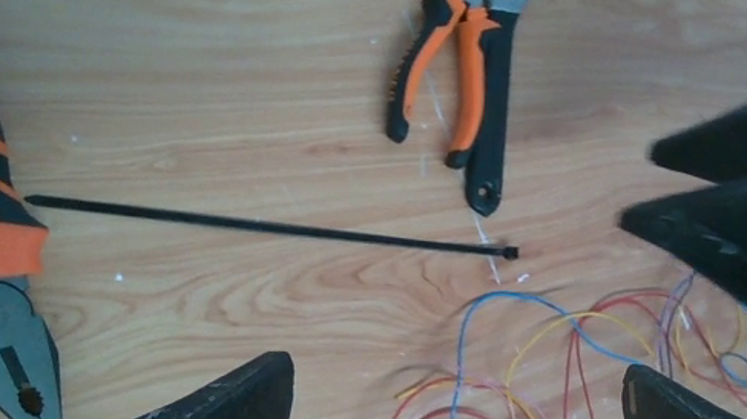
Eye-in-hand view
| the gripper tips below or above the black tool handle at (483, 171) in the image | below |
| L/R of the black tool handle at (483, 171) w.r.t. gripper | right |
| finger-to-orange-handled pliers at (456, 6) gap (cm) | 26.2 |
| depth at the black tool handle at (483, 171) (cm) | 35.8 |
